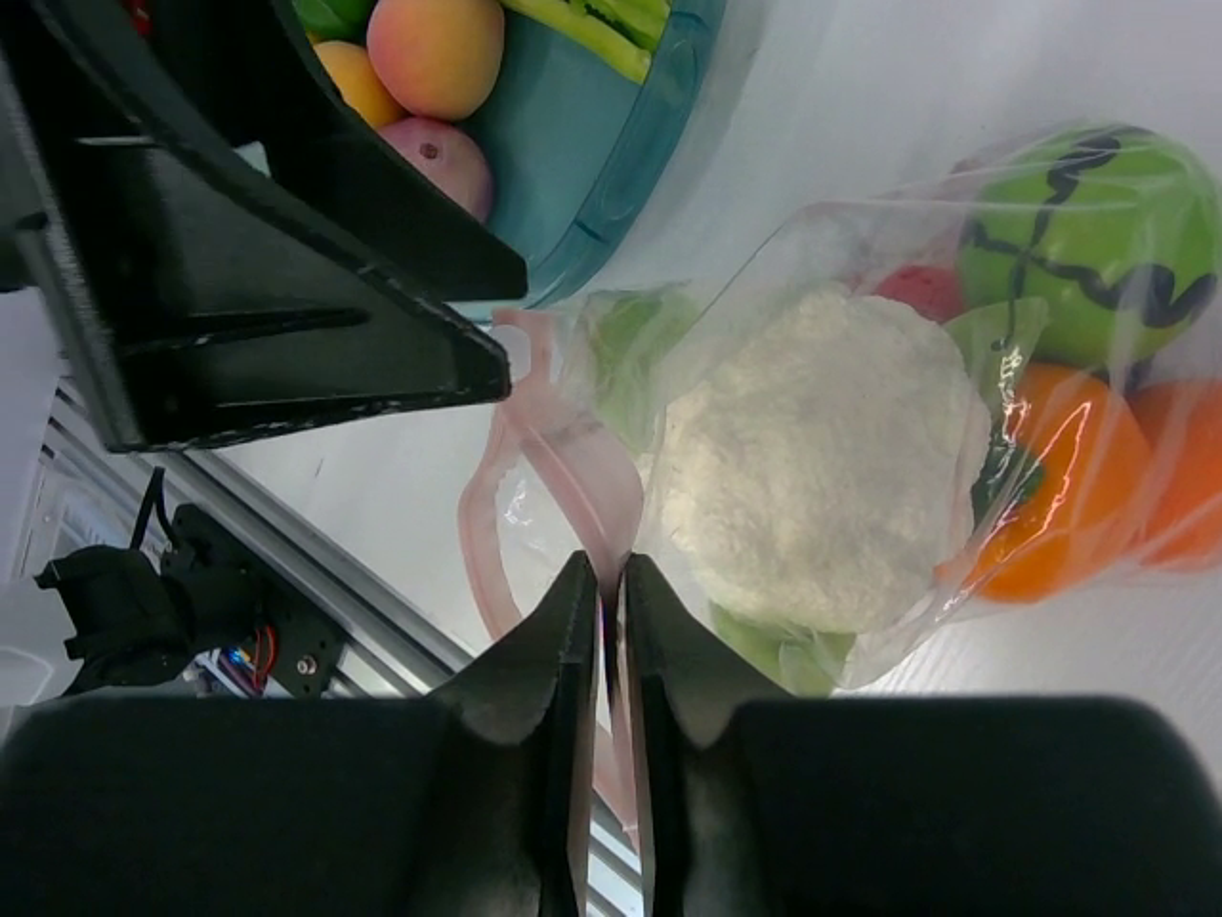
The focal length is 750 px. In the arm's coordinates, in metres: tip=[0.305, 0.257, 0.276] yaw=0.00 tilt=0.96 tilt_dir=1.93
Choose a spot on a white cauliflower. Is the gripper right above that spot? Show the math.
White cauliflower: at (821, 463)
Where the gripper would land: (721, 535)
Error right in the picture ≈ 0.025 m
Error up in the picture ≈ 0.020 m
Picture right, in the arm's axes = (cos(yaw), sin(yaw)) = (cos(0.00), sin(0.00)) = (1.000, 0.000)
Picture up, in the arm's axes = (-sin(yaw), cos(yaw)) = (0.000, 1.000)
Move = error right × picture right + error up × picture up = 0.025 × (1.000, 0.000) + 0.020 × (0.000, 1.000) = (0.025, 0.020) m
Goal = tip + move = (0.305, 0.257) + (0.025, 0.020) = (0.330, 0.277) m
Distance to move = √(0.025² + 0.020²) = 0.032 m
Lined up (within 0.02 m)? 0.032 ≥ 0.02, so no
